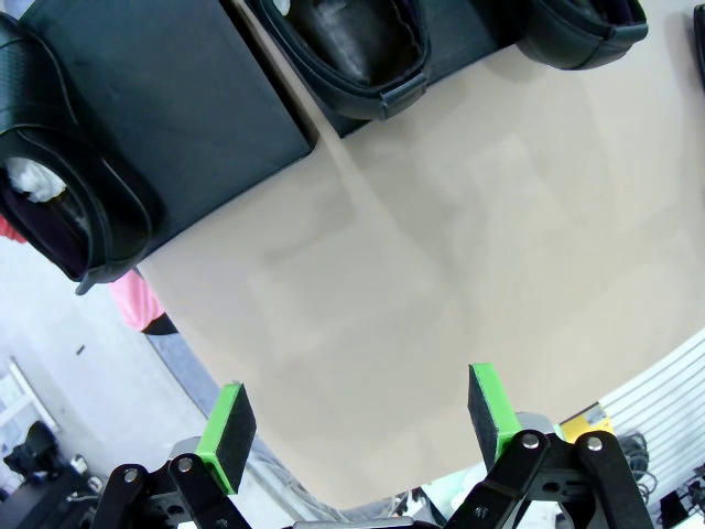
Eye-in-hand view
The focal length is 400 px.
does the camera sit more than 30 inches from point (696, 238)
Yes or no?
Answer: No
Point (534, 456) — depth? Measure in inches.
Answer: 3.3 inches
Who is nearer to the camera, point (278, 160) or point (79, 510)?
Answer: Point (278, 160)
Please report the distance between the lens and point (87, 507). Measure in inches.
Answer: 64.7 inches
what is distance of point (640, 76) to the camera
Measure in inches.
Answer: 11.1 inches
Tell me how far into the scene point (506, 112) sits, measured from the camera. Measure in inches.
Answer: 12.2 inches
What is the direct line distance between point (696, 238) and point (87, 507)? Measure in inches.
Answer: 107.3 inches
